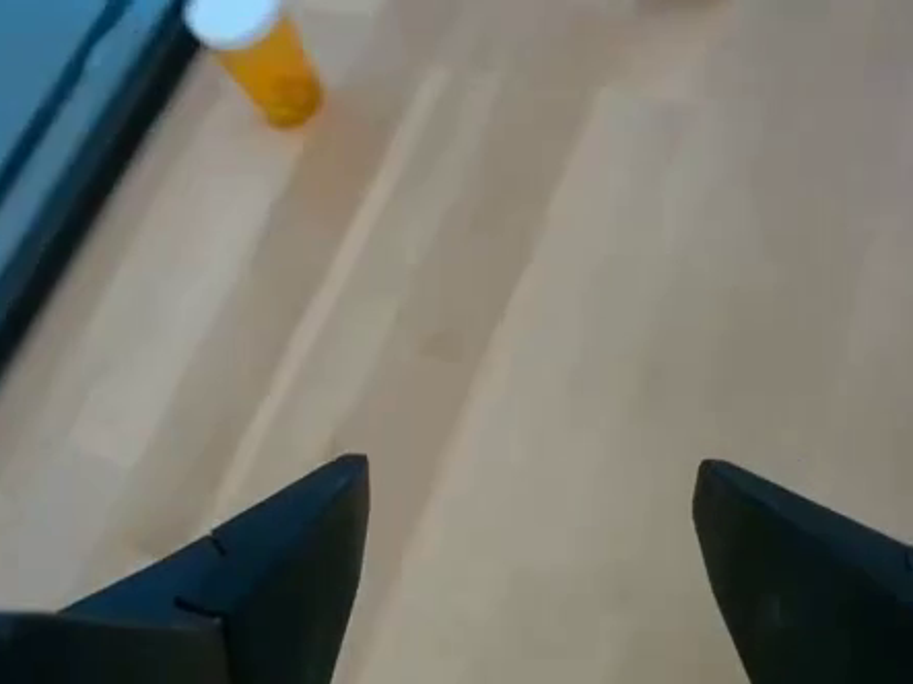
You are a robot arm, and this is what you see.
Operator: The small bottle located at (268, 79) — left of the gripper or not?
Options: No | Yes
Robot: Yes
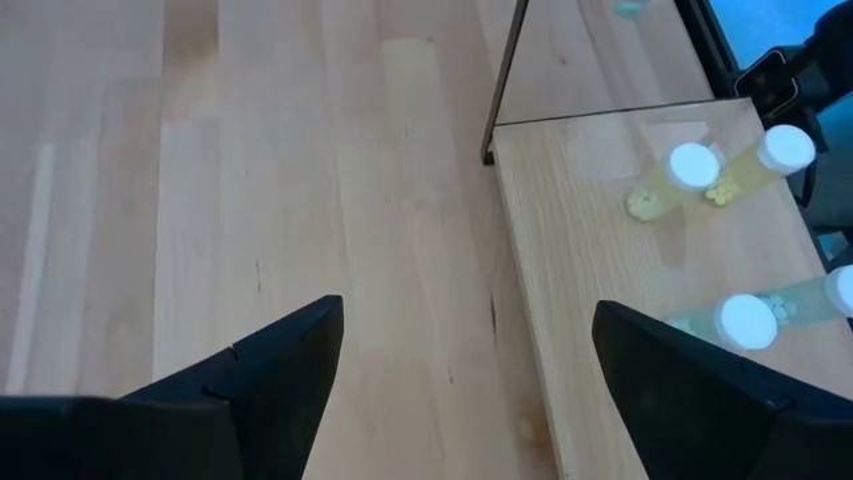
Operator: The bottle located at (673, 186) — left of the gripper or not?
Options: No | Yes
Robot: No
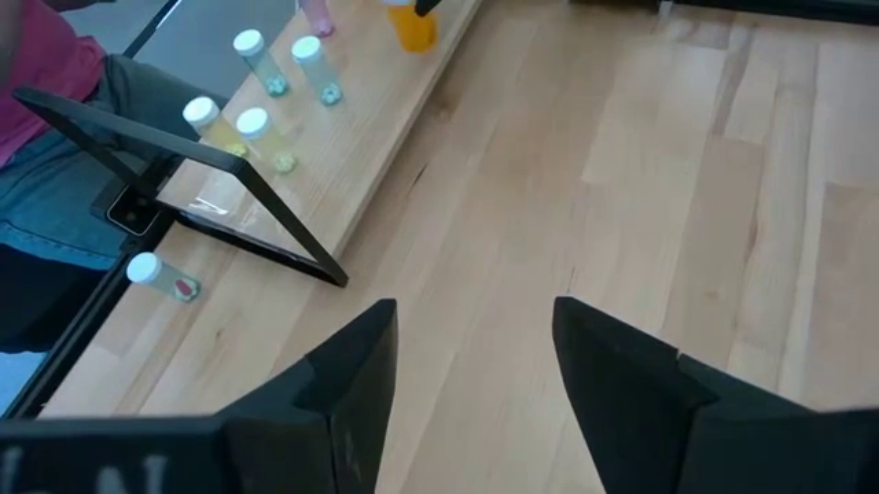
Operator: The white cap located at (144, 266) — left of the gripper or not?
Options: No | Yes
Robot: Yes
